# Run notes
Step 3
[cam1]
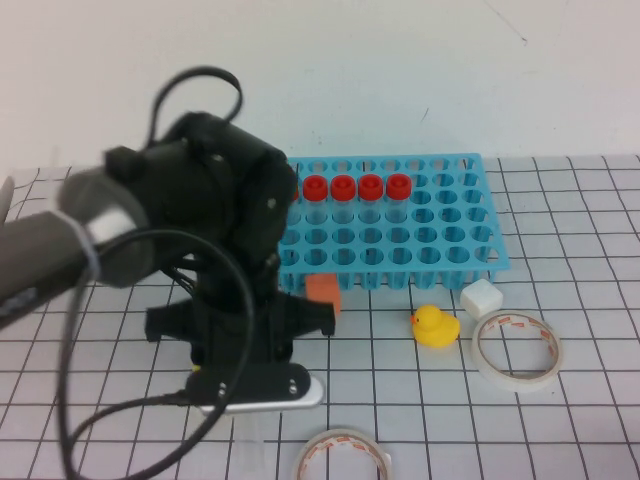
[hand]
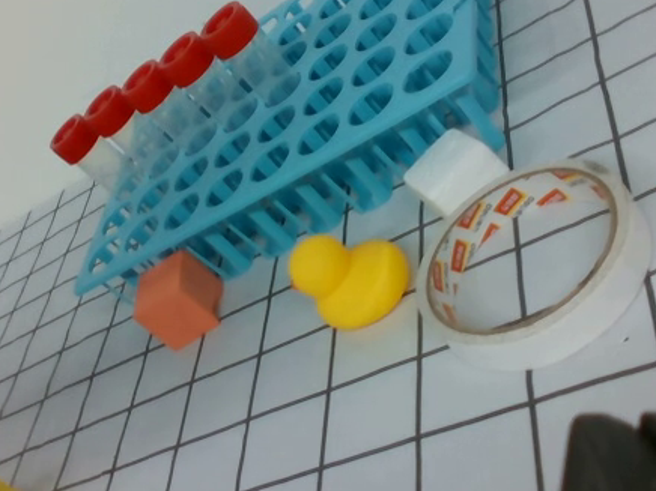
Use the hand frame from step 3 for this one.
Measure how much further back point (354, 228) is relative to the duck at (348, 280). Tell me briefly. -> Something like 2.4 in.
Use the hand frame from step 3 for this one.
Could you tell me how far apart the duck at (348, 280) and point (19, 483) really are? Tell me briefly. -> That's roughly 9.3 in.
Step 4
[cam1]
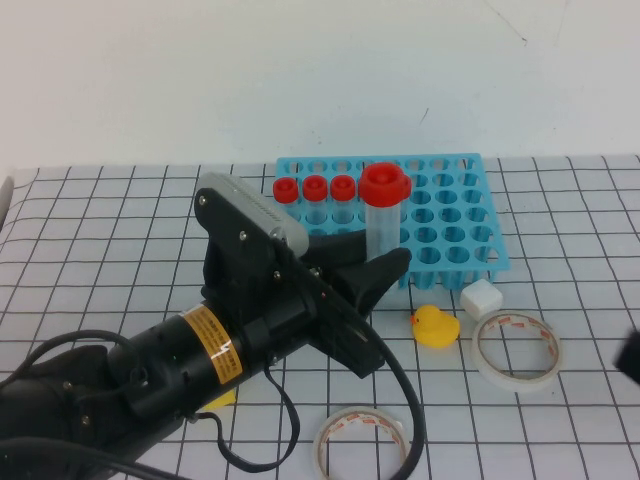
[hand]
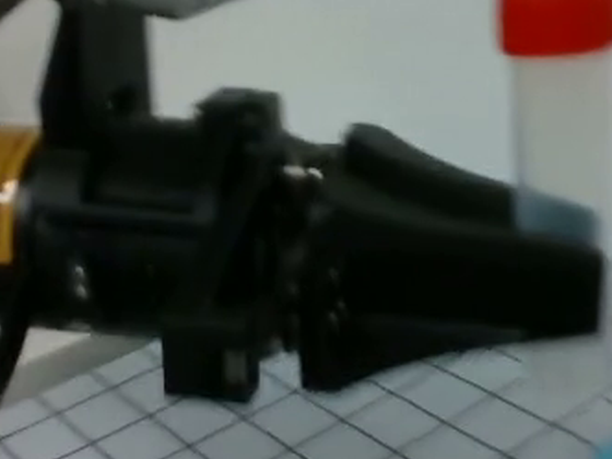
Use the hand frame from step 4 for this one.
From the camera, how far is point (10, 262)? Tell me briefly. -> About 11.0 in from the camera.
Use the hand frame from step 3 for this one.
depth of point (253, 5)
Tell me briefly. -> The depth is 24.4 in.
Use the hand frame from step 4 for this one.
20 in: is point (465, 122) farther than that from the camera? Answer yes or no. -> yes
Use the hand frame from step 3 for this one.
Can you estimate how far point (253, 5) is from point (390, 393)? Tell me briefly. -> Around 14.0 in, point to point.
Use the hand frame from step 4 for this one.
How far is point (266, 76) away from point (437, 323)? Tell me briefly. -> roughly 29.3 in
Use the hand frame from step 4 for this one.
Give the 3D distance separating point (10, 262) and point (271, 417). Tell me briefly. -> Around 14.0 in.
